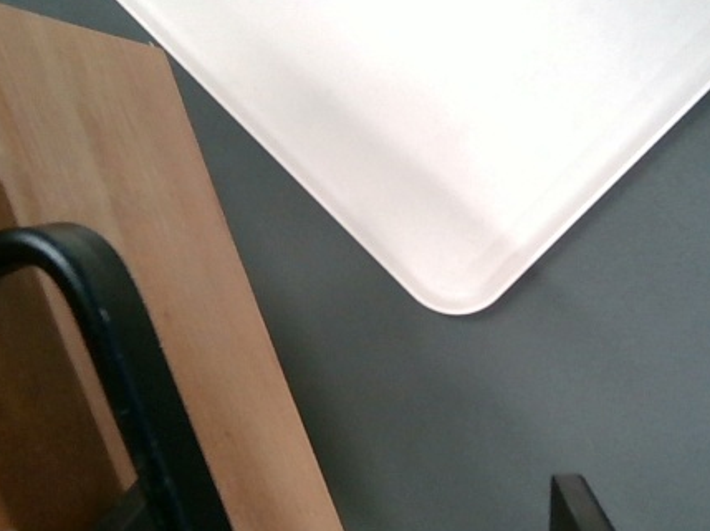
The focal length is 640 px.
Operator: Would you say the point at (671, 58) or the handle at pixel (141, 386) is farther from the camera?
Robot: The point at (671, 58)
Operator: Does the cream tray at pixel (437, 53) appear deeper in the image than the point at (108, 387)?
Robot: Yes
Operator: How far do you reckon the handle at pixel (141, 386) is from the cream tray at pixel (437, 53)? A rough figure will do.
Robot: Approx. 291 mm
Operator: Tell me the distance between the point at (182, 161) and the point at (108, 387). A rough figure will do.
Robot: Approx. 126 mm
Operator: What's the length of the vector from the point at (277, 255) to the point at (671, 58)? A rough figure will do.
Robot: Approx. 253 mm
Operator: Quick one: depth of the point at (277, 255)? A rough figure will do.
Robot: Approx. 415 mm
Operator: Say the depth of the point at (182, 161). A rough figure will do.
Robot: Approx. 222 mm
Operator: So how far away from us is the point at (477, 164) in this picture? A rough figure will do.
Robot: Approx. 356 mm
